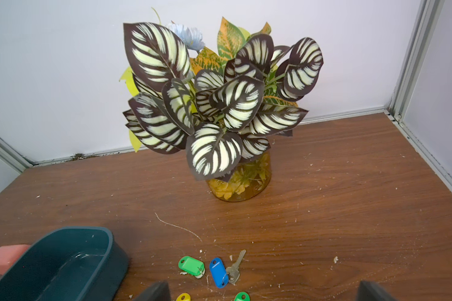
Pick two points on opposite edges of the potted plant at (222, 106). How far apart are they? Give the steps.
Physical size: about 29.1 cm
Edge pixels: (221, 199), (223, 18)
Size in the image = sqrt((223 - 221)^2 + (199 - 18)^2) = 181 px
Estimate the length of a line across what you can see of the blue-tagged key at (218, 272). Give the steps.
Physical size: about 4.7 cm
Edge pixels: (213, 259), (224, 286)
Size in the image = sqrt((224 - 213)^2 + (286 - 259)^2) = 29 px
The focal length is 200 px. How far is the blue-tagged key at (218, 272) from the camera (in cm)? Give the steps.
Distance from the camera = focal length * physical size / size in the image = 200 * 4.7 / 29 = 32.4 cm
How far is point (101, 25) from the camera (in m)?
0.449
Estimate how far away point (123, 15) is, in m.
0.436
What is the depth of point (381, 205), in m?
0.367
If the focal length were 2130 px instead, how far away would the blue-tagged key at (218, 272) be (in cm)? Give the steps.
Distance from the camera = focal length * physical size / size in the image = 2130 * 4.7 / 29 = 345.2 cm
